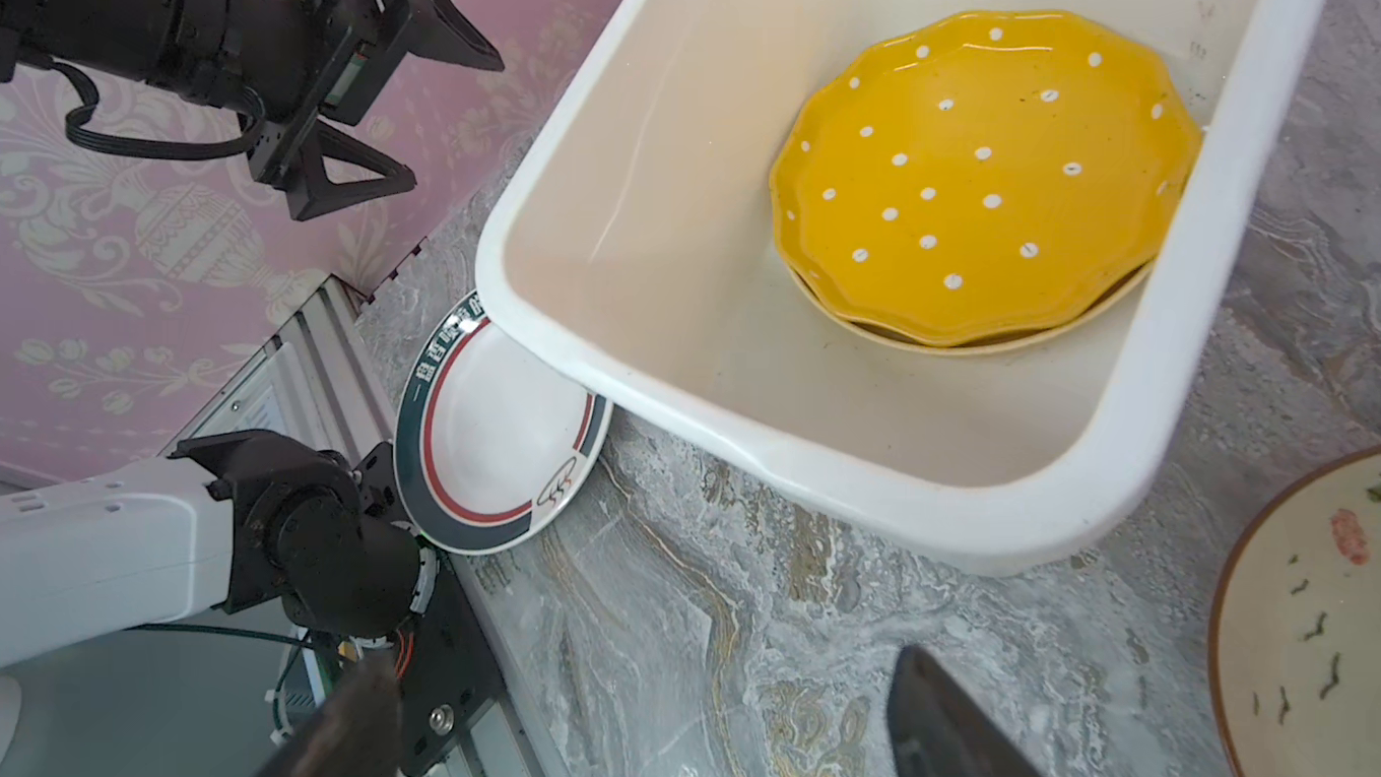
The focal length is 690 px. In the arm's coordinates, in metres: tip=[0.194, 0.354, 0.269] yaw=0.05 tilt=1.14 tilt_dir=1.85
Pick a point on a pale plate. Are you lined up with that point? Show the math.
Pale plate: at (501, 432)
Going straight down, the gripper lands at: (911, 768)
Offset right in the picture: about -0.221 m
Offset up in the picture: about 0.183 m
Picture right, in the arm's axes = (cos(yaw), sin(yaw)) = (cos(0.05), sin(0.05)) = (0.999, 0.050)
Picture up, in the arm's axes = (-sin(yaw), cos(yaw)) = (-0.050, 0.999)
Move = offset right * picture right + offset up * picture up = -0.221 * (0.999, 0.050) + 0.183 * (-0.050, 0.999) = (-0.230, 0.172) m
Goal = tip + move = (0.194, 0.354) + (-0.230, 0.172) = (-0.036, 0.526) m
Length of the move = sqrt((-0.230)^2 + 0.172^2) = 0.287 m
Lined up (within 0.02 m)? 0.287 >= 0.02, so no
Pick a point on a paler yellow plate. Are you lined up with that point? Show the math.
Paler yellow plate: at (988, 162)
Going straight down, the gripper lands at: (911, 768)
Offset right in the picture: about 0.101 m
Offset up in the picture: about 0.246 m
Picture right, in the arm's axes = (cos(yaw), sin(yaw)) = (cos(0.05), sin(0.05)) = (0.999, 0.050)
Picture up, in the arm's axes = (-sin(yaw), cos(yaw)) = (-0.050, 0.999)
Move = offset right * picture right + offset up * picture up = 0.101 * (0.999, 0.050) + 0.246 * (-0.050, 0.999) = (0.089, 0.251) m
Goal = tip + move = (0.194, 0.354) + (0.089, 0.251) = (0.283, 0.605) m
Length of the move = sqrt(0.089^2 + 0.251^2) = 0.266 m
Lined up (within 0.02 m)? 0.266 >= 0.02, so no
